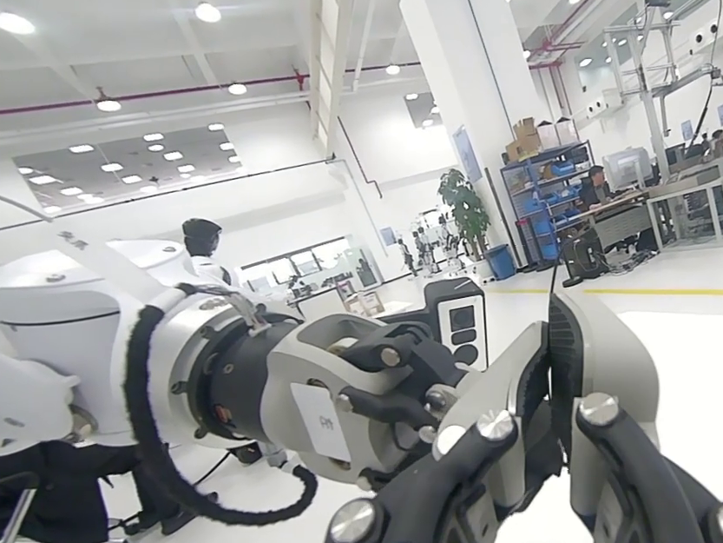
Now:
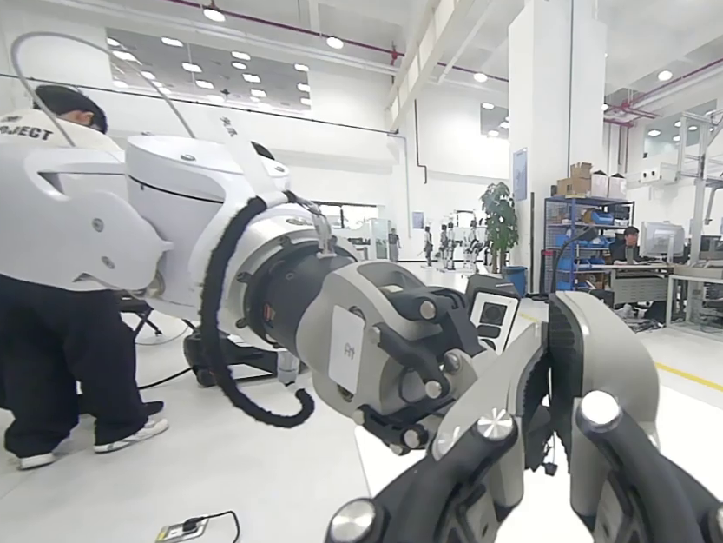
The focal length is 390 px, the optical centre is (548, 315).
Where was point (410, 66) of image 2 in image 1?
[320, 84]
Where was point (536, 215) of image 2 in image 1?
[498, 190]
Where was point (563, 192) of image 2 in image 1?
[515, 156]
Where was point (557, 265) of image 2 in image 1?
[535, 230]
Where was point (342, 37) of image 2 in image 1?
[242, 80]
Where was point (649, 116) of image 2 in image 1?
[575, 47]
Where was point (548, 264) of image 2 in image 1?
[527, 233]
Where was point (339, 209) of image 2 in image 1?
[310, 253]
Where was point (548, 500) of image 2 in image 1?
hidden
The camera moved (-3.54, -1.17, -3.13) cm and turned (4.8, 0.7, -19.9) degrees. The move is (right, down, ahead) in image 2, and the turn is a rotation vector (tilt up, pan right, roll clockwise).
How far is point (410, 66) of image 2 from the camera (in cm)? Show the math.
In image 1: (320, 84)
Lens distortion: small
With the camera's turn undone = (320, 84) rotated by (-4.8, -0.7, 19.9) degrees = (408, 64)
Disparity in x = 408 - 410 = -2 px, too small to triangulate
Depth by eye ~ 705.0 cm
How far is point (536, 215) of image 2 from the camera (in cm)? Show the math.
In image 1: (498, 190)
Lens distortion: small
With the camera's turn undone = (498, 190) rotated by (-4.8, -0.7, 19.9) degrees = (533, 214)
Disparity in x = 533 - 536 = -3 px, too small to triangulate
Depth by eye ~ 506.8 cm
